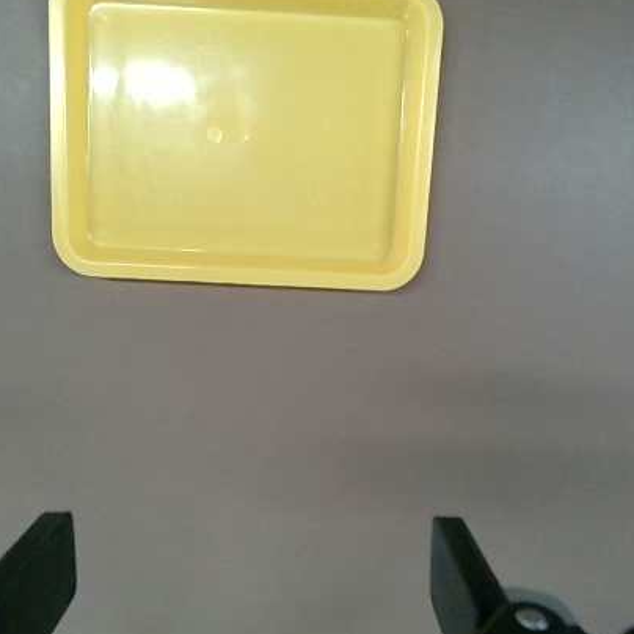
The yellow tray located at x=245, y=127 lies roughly 0.449 m from the fingertips.
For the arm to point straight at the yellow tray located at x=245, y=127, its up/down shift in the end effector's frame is 0.178 m up.
